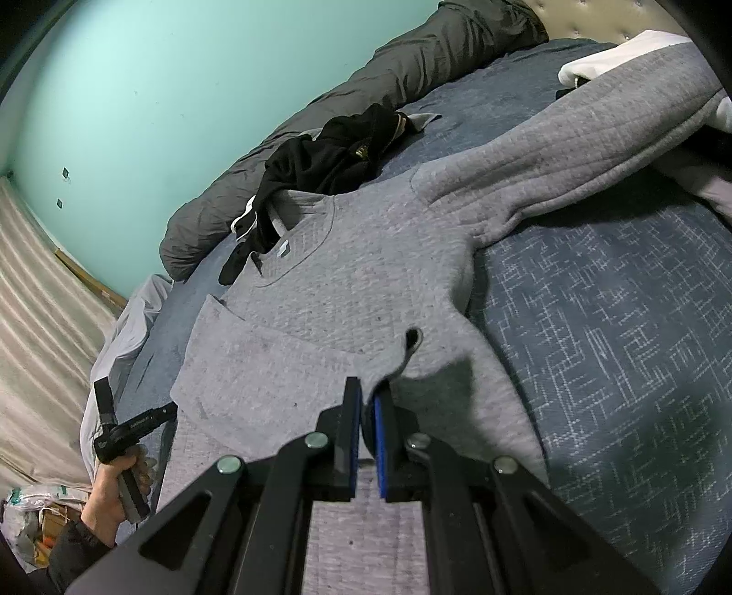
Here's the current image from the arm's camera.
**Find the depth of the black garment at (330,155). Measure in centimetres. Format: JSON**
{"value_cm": 40.7}

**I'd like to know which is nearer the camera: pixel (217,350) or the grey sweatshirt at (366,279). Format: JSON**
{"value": "grey sweatshirt at (366,279)"}

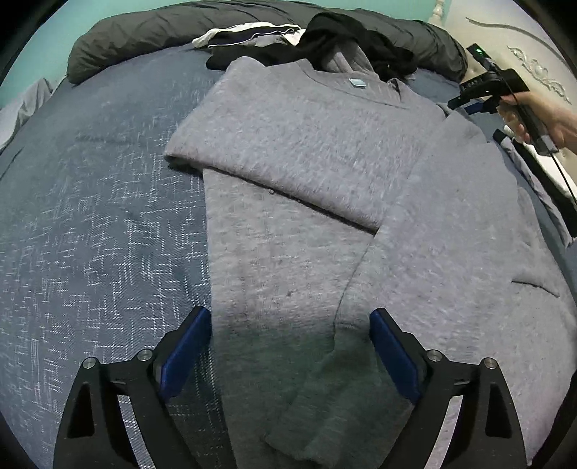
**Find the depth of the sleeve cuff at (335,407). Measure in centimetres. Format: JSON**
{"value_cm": 8.1}

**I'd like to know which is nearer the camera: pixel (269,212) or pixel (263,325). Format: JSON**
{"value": "pixel (263,325)"}

